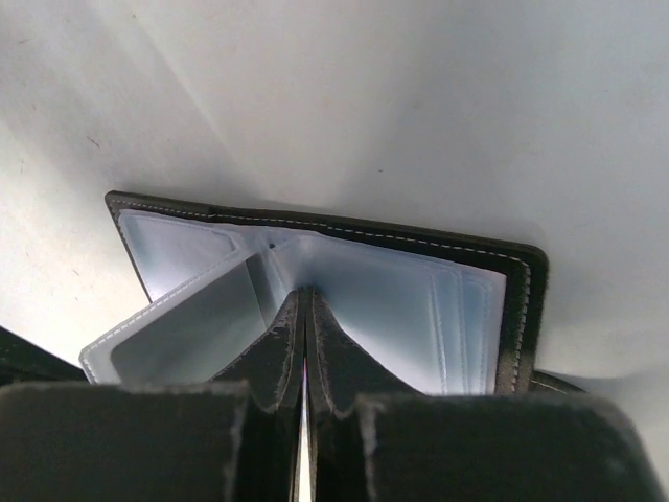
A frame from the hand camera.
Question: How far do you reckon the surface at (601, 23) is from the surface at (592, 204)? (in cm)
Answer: Close to 3.5 cm.

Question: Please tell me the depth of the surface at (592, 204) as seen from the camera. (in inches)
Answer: Close to 3.8 in.

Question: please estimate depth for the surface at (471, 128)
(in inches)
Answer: Depth: 4.0 in.

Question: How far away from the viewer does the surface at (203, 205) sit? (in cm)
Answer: Looks like 15.6 cm.

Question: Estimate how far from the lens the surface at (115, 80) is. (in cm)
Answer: The surface at (115, 80) sits about 14.6 cm away.

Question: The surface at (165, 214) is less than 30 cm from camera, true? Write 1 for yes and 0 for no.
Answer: 1

